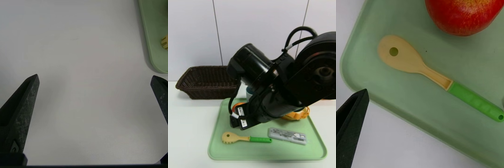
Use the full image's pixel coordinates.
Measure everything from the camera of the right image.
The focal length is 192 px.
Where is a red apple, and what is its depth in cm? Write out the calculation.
Pixel: (465, 12)
Edge pixels: (429, 16), (496, 16)
Size in pixels = 496 - 429 = 67 px
Real size ~ 5.9 cm
Depth = focal length * real size / size in pixels = 192 * 5.9 / 67 = 16.9 cm
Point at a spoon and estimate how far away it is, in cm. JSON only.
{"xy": [437, 80], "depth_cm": 22.6}
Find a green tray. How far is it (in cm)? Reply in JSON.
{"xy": [416, 111], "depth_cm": 24.3}
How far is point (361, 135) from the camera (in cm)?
26.1
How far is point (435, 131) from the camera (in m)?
0.245
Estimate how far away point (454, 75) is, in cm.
22.9
